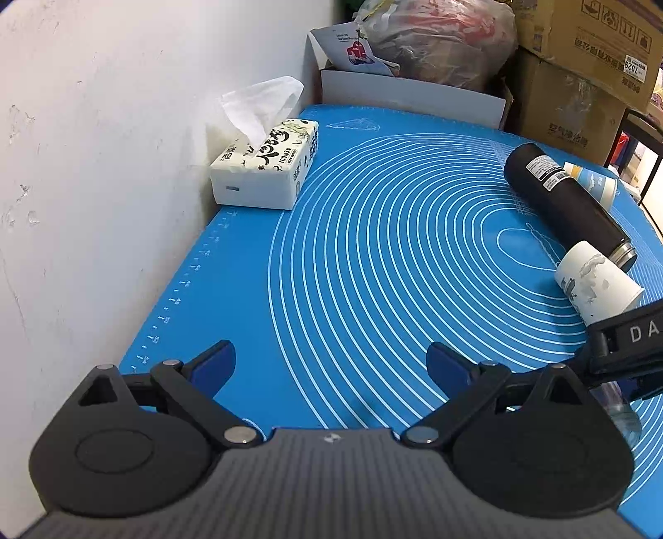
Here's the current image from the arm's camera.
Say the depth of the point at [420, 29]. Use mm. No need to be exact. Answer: 456 mm
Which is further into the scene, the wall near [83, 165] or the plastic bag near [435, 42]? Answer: the plastic bag
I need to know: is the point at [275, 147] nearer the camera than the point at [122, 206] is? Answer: no
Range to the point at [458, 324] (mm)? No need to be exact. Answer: 223 mm
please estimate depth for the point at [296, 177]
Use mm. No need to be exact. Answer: 303 mm
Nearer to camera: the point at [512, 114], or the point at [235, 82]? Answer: the point at [235, 82]
